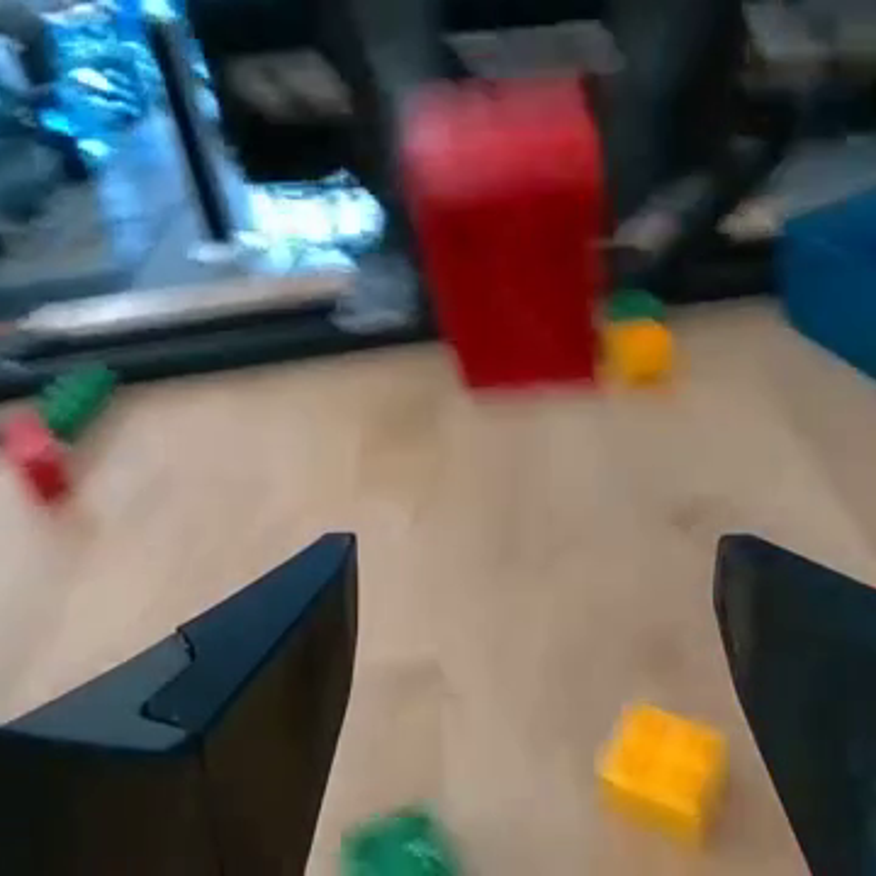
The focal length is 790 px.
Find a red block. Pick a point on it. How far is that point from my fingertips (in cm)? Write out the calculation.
Where the fingertips would meet: pixel (536, 583), depth ≈ 11.0 cm
Red block: pixel (507, 232), depth ≈ 13.7 cm
Forward = object depth - fingertip depth = 13.7 - 11.0 = 2.7 cm
Right of the fingertips ≈ -0.3 cm
Down from the fingertips ≈ -5.6 cm
Total distance = √(forward² + right² + down²) = √(2.7² + (-0.3)² + (-5.6)²) = 6.2 cm
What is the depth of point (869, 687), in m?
0.071
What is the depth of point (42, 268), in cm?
350.9
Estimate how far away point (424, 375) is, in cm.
52.3
